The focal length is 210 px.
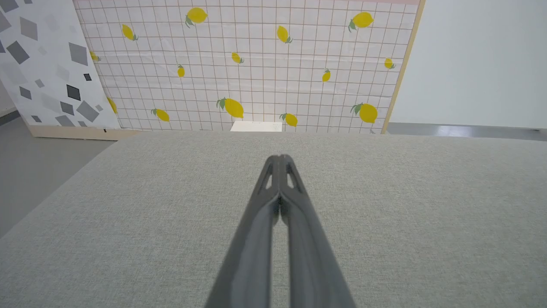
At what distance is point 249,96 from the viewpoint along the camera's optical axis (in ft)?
2.872

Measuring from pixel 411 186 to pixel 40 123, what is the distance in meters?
1.529

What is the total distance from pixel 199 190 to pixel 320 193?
0.160 m

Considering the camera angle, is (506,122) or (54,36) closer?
(54,36)

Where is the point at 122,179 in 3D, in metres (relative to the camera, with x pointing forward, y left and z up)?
(0.314, 0.228, -0.038)

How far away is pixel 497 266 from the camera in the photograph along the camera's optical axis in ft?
0.650

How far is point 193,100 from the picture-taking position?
896 millimetres

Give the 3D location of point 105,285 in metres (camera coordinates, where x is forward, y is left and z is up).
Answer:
(0.190, 0.155, -0.122)

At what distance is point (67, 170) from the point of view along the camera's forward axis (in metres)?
0.843

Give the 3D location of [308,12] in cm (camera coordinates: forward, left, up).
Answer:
(70.1, -11.8, 48.5)

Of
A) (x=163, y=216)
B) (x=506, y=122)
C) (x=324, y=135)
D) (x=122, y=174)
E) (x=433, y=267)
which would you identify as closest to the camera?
(x=433, y=267)

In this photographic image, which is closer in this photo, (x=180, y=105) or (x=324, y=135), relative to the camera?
(x=324, y=135)

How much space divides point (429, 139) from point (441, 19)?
76.8 cm

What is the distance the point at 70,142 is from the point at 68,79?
336 millimetres

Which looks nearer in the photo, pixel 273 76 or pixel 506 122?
pixel 273 76

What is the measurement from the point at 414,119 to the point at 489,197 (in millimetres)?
953

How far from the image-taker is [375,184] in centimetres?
29.3

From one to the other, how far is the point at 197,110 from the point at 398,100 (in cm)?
95.7

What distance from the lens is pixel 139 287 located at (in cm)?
18.8

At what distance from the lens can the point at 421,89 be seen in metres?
0.999

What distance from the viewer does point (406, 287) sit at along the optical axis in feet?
0.615

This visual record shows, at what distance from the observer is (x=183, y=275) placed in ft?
0.647

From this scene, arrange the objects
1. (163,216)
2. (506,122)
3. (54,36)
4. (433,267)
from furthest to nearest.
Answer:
(506,122) → (54,36) → (163,216) → (433,267)
